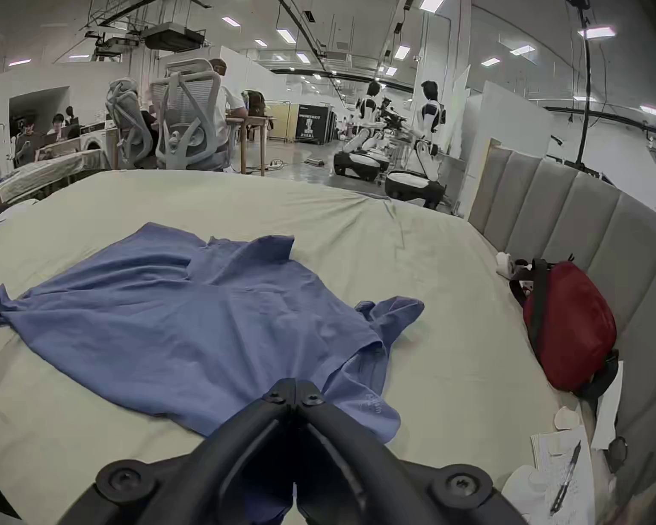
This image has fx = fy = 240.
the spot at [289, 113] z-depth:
619.7 cm
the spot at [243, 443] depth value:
5.7 cm
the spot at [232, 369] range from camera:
21.8 cm
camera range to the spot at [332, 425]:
6.8 cm
